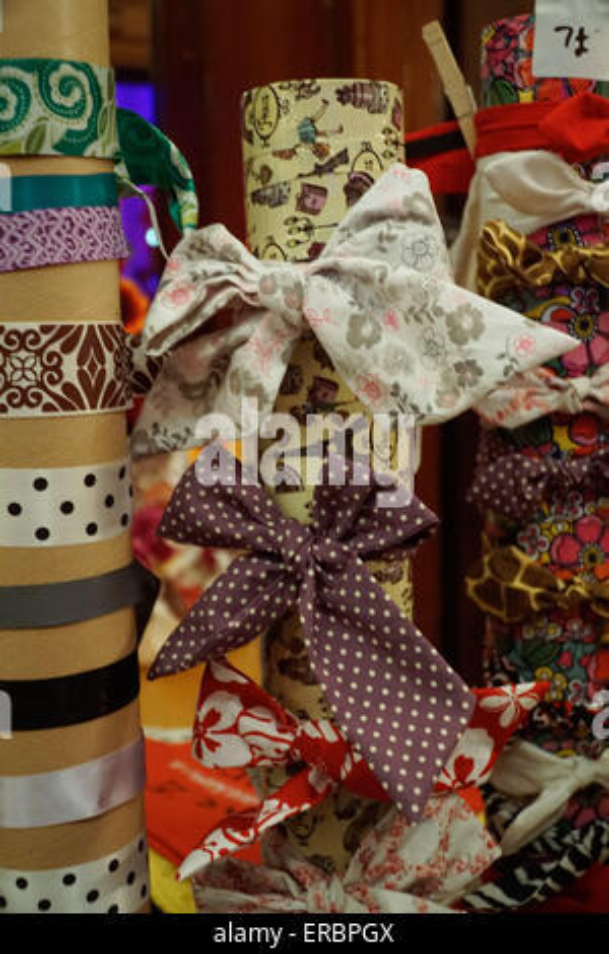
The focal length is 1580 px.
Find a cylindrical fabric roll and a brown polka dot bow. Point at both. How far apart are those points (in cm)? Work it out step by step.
Cylindrical fabric roll: pixel (293, 226), depth: about 81.5 cm
Brown polka dot bow: pixel (331, 616), depth: about 79.3 cm
Gap across the image: about 20.0 cm
Depth gap = 81.5 - 79.3 = 2.2 cm
Straight-line distance = sqrt(gap across the image^2 + depth gap^2) = sqrt(20.0^2 + 2.2^2) = 20.1 cm
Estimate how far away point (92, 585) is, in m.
0.808
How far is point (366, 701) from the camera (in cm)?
77.2
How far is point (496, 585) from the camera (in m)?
0.916
